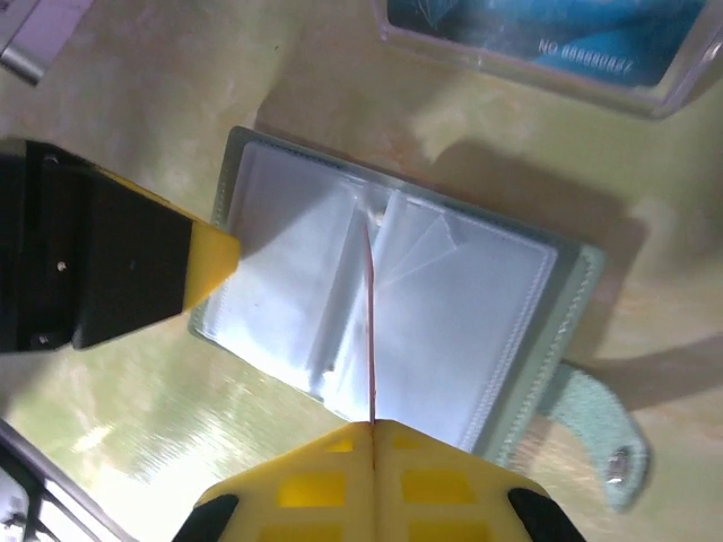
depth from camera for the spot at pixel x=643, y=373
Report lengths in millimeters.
146
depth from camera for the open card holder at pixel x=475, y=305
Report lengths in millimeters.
158
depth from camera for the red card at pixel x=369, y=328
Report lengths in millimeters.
176
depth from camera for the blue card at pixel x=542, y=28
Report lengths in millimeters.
131
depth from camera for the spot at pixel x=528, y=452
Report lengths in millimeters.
165
